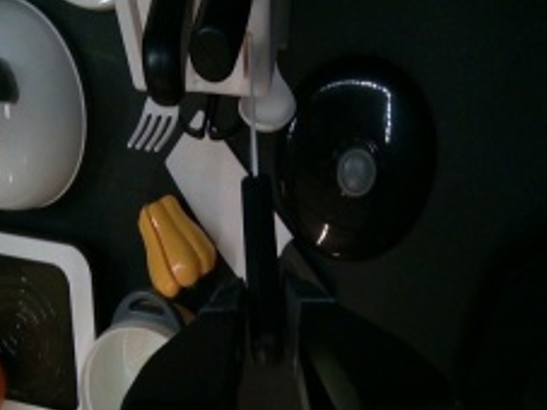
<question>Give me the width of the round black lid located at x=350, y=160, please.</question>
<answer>To grasp the round black lid located at x=350, y=160, the gripper must open about 10.8 centimeters.</answer>
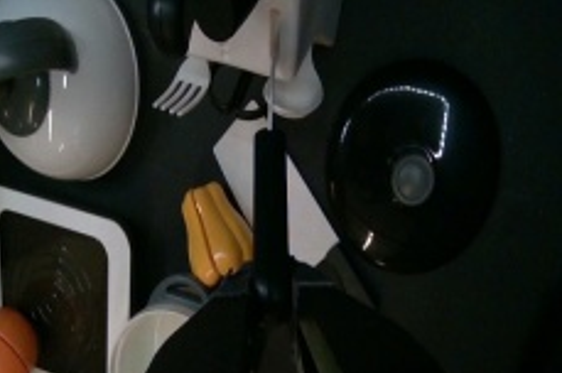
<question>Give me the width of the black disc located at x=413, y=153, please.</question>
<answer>To grasp the black disc located at x=413, y=153, the gripper must open about 10.8 centimeters.</answer>
